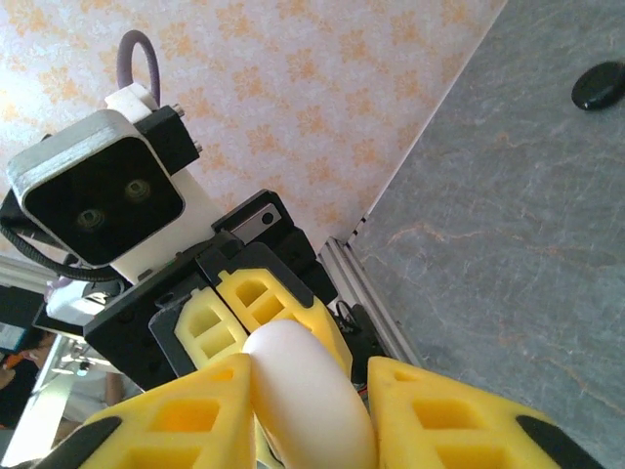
Query: Could you estimate how far the case at pixel (312, 401) is from the camera?
Result: about 3.1 inches
Query: i need the depth for point (313, 217)
Result: about 30.2 inches
Query: How far is point (450, 239) from me, looking through this camera?
Result: about 19.5 inches
Query: How far from the camera would you say point (204, 91) is?
Result: about 24.5 inches
